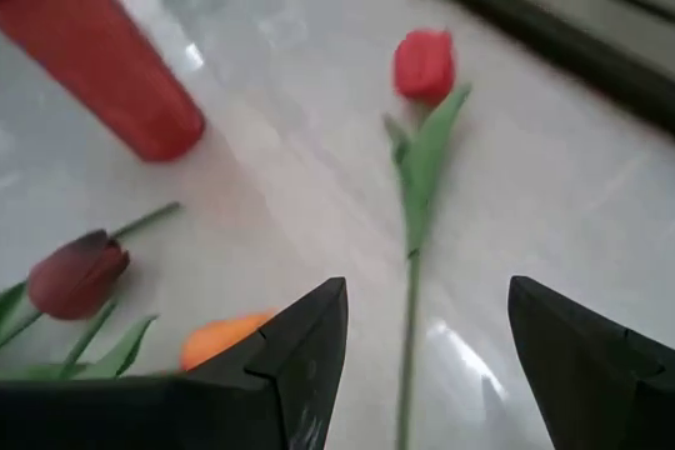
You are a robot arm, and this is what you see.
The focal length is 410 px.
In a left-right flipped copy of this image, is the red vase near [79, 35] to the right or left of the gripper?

right

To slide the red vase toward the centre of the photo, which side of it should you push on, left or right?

left

